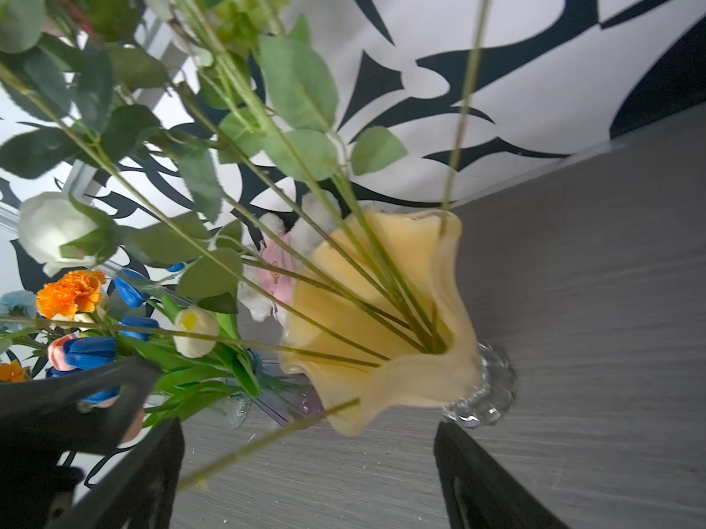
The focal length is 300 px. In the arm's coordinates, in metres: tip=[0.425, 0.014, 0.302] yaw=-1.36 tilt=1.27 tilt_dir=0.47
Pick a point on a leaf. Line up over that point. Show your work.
Leaf: pixel (379, 147)
Where the gripper would land: (533, 504)
Gap right in the image ≈ 0.027 m, after correcting for the viewing angle (in raw pixels, the point is left of the landing spot)
Gap up in the image ≈ 0.185 m
Image right, in the arm's axes = (cos(yaw), sin(yaw)) = (cos(-1.36), sin(-1.36)) = (0.209, -0.978)
Image up, in the arm's axes = (-sin(yaw), cos(yaw)) = (0.978, 0.209)
Move = gap right × image right + gap up × image up = 0.027 × (0.209, -0.978) + 0.185 × (0.978, 0.209) = (0.187, 0.012) m
New position = tip + move = (0.425, 0.014) + (0.187, 0.012) = (0.612, 0.026) m
Distance to move = √(0.187² + 0.012²) = 0.187 m
Lined up to begin with (within 0.02 m)? 0.187 ≥ 0.02, so no
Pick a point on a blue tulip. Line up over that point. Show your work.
Blue tulip: pixel (135, 298)
Where the gripper would land: (533, 504)
Gap right in the image ≈ -0.266 m
Gap up in the image ≈ 0.166 m
Image right, in the arm's axes = (cos(yaw), sin(yaw)) = (cos(-1.36), sin(-1.36)) = (0.209, -0.978)
Image up, in the arm's axes = (-sin(yaw), cos(yaw)) = (0.978, 0.209)
Move = gap right × image right + gap up × image up = -0.266 × (0.209, -0.978) + 0.166 × (0.978, 0.209) = (0.107, 0.295) m
New position = tip + move = (0.425, 0.014) + (0.107, 0.295) = (0.532, 0.309) m
Distance to move = √(0.107² + 0.295²) = 0.314 m
Lined up to begin with (within 0.02 m)? 0.314 ≥ 0.02, so no
